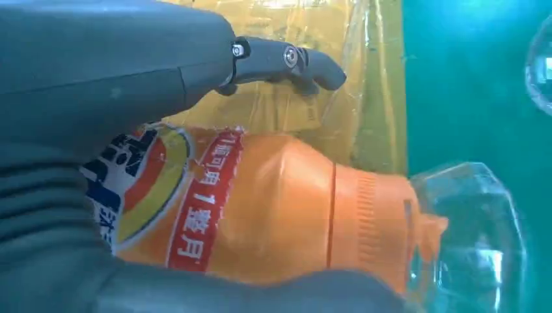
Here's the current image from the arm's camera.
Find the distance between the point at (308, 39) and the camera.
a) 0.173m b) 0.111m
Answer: a) 0.173m
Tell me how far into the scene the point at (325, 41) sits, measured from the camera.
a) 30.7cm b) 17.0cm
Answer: b) 17.0cm
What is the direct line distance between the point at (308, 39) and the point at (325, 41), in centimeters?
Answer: 1.1cm
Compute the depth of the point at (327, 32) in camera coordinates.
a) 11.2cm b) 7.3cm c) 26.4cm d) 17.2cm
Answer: d) 17.2cm
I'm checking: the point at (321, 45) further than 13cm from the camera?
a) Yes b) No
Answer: a) Yes
